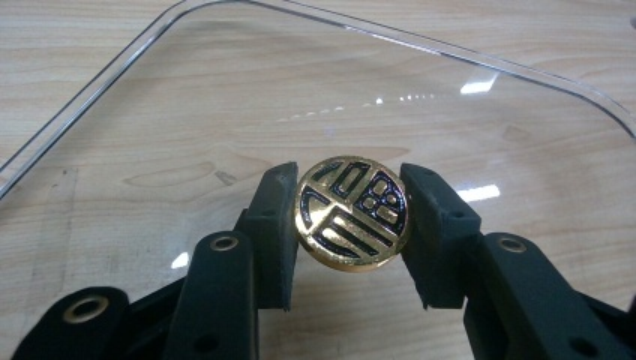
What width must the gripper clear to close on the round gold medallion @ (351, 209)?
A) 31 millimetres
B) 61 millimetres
A) 31 millimetres

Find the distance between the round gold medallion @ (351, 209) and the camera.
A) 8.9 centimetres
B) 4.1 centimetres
A) 8.9 centimetres

